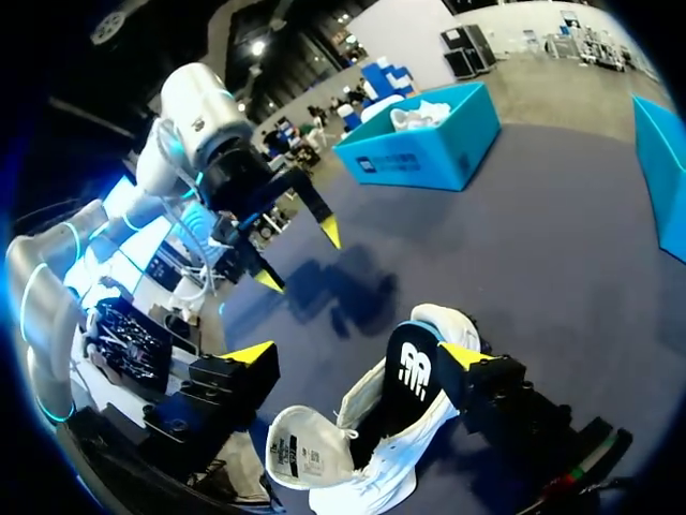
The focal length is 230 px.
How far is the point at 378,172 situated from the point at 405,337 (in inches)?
18.34

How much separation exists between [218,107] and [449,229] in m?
0.39

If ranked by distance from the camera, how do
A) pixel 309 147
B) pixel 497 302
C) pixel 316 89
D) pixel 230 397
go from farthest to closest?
pixel 316 89, pixel 309 147, pixel 497 302, pixel 230 397

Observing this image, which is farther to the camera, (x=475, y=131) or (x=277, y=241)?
(x=277, y=241)

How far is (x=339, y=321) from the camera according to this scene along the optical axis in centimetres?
37.7

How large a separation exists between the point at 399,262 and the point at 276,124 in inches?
265.19

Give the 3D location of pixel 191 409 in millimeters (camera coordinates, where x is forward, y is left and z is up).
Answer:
(52, 61, -53)

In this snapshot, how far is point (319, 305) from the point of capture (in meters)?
0.43

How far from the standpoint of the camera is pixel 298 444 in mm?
124

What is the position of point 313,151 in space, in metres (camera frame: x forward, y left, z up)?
(4.430, 0.967, 2.441)

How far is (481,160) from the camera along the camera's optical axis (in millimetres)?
408

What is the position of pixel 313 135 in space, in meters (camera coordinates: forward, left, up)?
(4.642, 1.046, 3.019)

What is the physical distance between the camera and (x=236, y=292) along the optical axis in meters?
0.74

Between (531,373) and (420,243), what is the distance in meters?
0.27

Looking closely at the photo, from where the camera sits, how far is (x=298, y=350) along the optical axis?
1.278ft

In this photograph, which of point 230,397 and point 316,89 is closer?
point 230,397

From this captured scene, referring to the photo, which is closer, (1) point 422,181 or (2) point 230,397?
(2) point 230,397

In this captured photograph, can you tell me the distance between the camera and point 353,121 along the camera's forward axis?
12.393 feet

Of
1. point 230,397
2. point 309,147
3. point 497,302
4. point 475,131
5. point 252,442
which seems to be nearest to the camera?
point 230,397

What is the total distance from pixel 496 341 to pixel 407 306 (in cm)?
14.0

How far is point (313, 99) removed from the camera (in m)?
5.06

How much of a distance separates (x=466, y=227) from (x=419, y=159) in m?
0.17

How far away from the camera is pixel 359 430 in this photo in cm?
16.6
